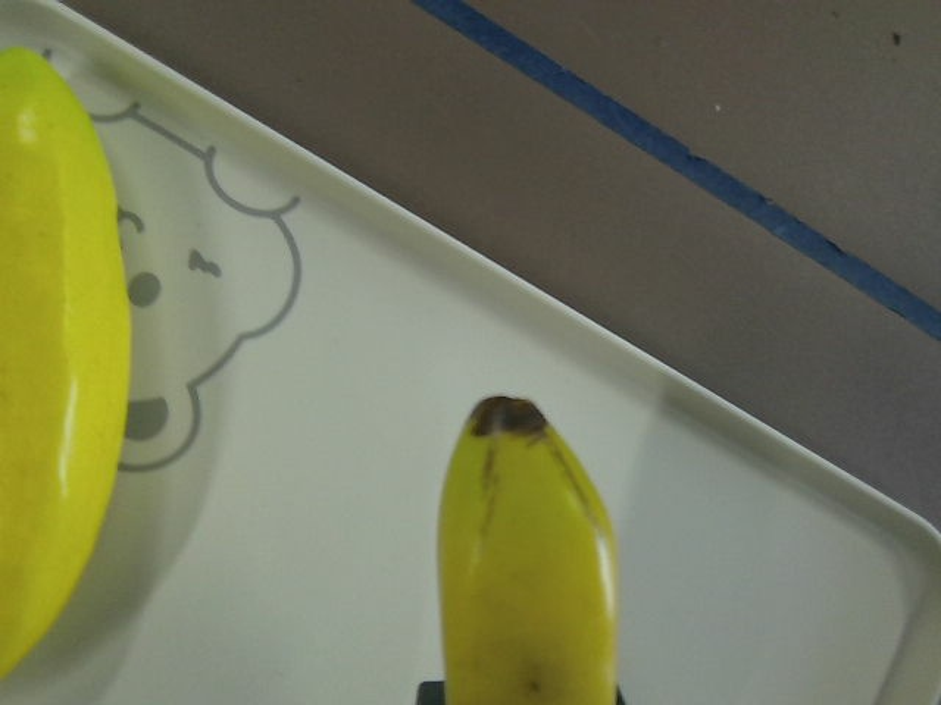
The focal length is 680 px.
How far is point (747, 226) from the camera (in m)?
0.243
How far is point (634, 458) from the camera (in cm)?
23.0
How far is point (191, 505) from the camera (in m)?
0.207
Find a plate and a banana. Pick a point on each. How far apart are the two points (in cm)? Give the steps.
Plate: at (321, 338), depth ≈ 21.5 cm
Banana: at (63, 300), depth ≈ 17.7 cm
Gap across the image ≈ 5.9 cm
Depth gap = 21.5 − 17.7 = 3.8 cm
Total distance = √(gap across the image² + depth gap²) = √(5.9² + 3.8²) = 7.0 cm
